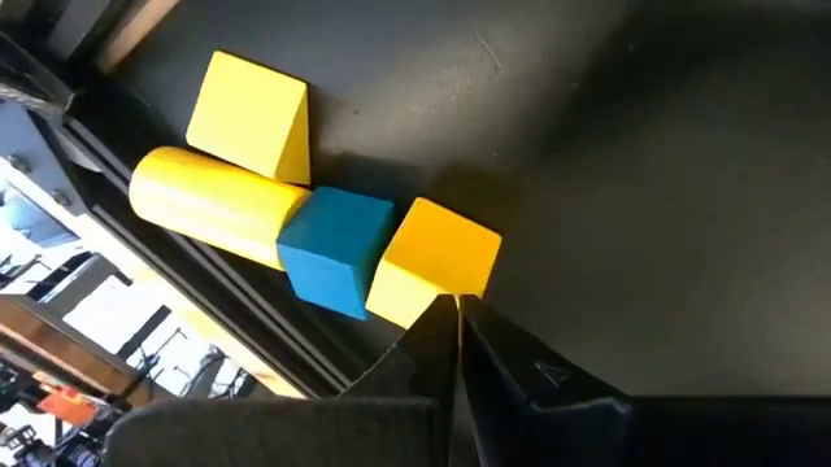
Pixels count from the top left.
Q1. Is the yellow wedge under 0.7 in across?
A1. no

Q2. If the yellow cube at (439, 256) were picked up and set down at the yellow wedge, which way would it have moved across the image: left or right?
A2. left

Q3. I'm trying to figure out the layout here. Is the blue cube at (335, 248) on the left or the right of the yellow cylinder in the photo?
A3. right

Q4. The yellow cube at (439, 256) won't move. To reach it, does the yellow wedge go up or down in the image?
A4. down

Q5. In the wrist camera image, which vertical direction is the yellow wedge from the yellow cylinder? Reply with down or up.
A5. up

